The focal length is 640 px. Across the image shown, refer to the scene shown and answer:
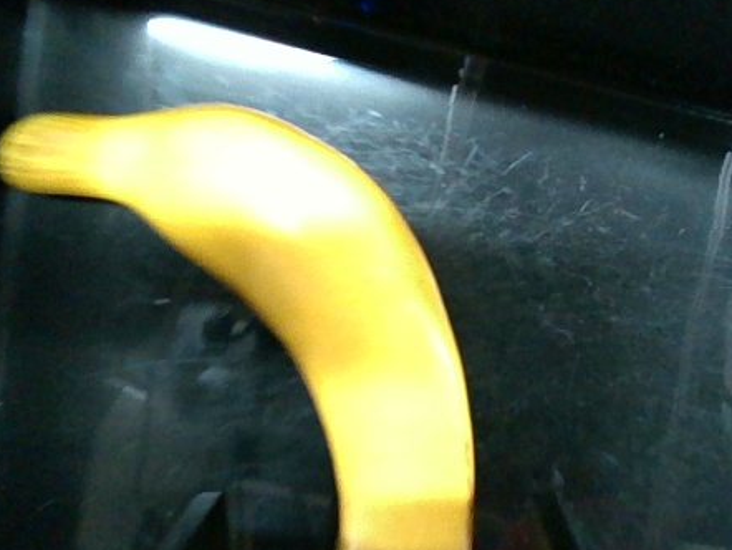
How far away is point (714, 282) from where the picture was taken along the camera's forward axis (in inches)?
6.86

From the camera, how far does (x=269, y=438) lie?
0.177 meters

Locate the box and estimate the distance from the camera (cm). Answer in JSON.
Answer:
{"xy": [678, 368], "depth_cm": 17.9}

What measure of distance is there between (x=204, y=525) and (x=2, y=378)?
7.0cm

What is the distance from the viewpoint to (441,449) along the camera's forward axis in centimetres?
14.4

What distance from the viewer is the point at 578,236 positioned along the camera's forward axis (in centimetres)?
17.0

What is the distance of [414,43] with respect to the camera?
6.19 inches

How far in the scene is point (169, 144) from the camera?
13.6cm

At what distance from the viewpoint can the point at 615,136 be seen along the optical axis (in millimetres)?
165

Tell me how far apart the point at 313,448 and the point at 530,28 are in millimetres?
120

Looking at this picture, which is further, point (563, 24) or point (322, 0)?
point (322, 0)

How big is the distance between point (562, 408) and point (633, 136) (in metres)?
0.078

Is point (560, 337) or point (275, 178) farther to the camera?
point (560, 337)

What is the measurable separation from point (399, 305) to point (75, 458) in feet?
0.332

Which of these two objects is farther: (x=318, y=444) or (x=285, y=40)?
(x=318, y=444)

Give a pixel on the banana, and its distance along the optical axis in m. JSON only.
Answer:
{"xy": [363, 385], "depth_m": 0.140}

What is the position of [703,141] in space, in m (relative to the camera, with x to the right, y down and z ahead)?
(0.091, -0.036, 0.166)

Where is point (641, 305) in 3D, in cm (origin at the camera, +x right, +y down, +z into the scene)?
(7.8, 0.9, 17.5)

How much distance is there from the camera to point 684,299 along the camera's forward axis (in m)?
0.175
